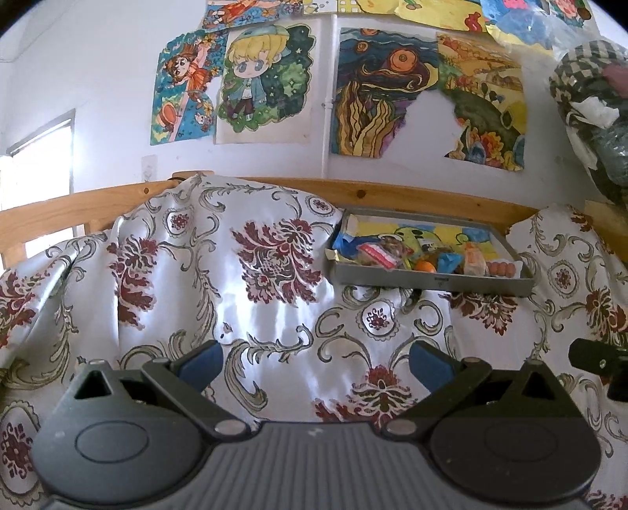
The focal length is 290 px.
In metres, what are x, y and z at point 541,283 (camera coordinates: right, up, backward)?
(0.409, -0.020, -0.413)

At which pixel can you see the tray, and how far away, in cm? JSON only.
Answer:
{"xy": [431, 281], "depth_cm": 42.4}

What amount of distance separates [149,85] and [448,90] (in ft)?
2.886

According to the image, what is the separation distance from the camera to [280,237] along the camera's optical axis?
473mm

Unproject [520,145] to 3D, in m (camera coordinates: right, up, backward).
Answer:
(0.545, 0.339, -0.582)

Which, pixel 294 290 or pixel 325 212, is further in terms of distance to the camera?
pixel 325 212

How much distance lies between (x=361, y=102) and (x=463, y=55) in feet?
1.069

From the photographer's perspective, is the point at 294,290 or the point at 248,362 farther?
the point at 294,290

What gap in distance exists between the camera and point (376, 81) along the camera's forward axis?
599 millimetres

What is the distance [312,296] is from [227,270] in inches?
5.28

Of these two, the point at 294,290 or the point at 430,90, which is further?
the point at 430,90

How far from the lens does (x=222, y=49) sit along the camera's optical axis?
61.4 centimetres

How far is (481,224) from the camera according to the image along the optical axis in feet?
1.969

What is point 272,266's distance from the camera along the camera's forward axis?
428 mm

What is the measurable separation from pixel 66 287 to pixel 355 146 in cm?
65.3

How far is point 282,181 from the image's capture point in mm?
647

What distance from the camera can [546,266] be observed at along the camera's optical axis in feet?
1.394

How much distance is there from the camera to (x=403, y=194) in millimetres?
621
